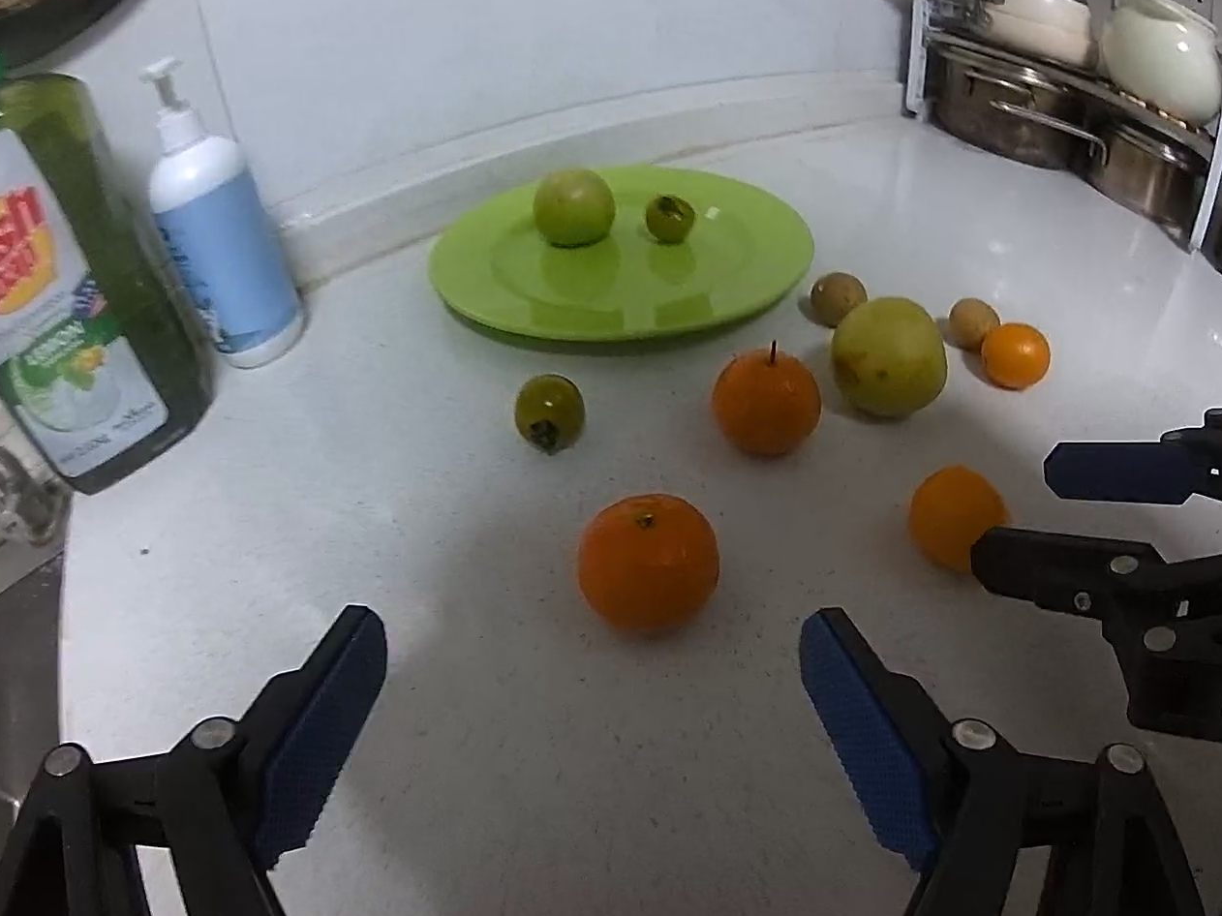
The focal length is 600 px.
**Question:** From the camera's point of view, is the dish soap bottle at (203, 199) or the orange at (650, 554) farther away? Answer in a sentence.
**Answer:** I'd go with the dish soap bottle.

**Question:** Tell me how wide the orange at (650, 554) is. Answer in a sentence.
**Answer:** That'd be about 4.0 centimetres.

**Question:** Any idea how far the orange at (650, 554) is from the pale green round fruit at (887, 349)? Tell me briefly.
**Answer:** Just about 12.6 centimetres.

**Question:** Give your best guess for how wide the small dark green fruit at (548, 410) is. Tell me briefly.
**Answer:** Roughly 2.9 centimetres.

